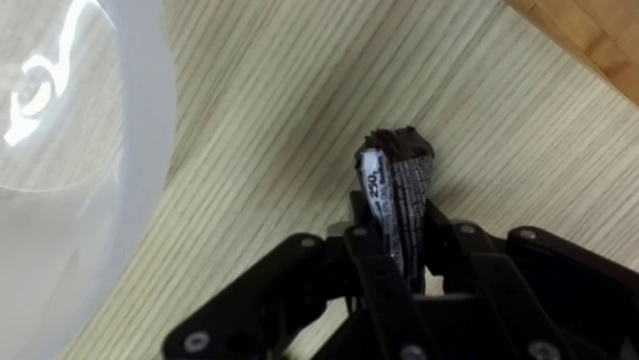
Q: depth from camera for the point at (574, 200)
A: 17.0 cm
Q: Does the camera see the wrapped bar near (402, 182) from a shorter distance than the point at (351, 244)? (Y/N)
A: N
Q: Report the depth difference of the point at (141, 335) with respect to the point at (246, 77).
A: 3.2 cm
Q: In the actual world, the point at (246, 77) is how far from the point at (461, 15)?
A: 9.5 cm
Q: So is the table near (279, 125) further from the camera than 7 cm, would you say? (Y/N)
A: Y
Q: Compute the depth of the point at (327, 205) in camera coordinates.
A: 17.4 cm
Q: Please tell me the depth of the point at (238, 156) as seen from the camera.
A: 16.9 cm
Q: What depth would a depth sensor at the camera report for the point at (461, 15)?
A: 15.3 cm
